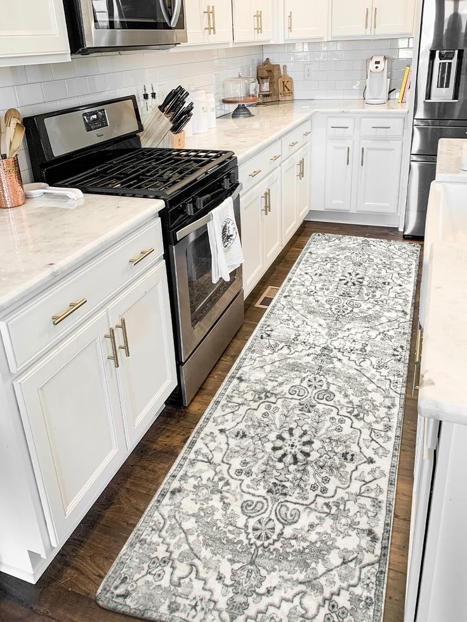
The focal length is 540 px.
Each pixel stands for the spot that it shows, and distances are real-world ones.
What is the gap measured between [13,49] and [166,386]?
129 cm

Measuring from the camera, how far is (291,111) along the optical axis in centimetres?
413

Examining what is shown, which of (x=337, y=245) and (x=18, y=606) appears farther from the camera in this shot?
(x=337, y=245)

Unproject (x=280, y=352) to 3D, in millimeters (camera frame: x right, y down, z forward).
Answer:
(237, 212, 2734)

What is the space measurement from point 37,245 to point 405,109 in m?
3.29

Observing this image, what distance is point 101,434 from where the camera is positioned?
5.68 feet

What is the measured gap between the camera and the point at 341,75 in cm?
459

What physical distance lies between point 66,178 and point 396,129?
2.72m

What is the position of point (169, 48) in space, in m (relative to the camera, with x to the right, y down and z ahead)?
(-0.31, -1.25, 2.57)

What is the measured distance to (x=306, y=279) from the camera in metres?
3.53

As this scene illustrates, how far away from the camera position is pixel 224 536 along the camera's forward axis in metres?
1.73

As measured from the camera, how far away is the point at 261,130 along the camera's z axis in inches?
133

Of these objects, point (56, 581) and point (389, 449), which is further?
point (389, 449)

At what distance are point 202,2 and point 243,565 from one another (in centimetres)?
277

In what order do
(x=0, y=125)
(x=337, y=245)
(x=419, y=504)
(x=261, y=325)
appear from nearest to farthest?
(x=419, y=504)
(x=0, y=125)
(x=261, y=325)
(x=337, y=245)

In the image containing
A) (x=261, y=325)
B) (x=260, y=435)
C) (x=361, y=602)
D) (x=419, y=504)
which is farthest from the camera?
(x=261, y=325)

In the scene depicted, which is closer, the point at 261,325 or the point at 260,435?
the point at 260,435

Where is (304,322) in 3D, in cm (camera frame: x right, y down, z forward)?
(40, 6, 301)

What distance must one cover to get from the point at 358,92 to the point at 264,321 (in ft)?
8.61

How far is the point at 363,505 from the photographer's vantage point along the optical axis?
1824 millimetres

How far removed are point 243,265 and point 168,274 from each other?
37.5 inches

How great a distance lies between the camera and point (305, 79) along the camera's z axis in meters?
4.72

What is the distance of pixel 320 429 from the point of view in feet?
7.18
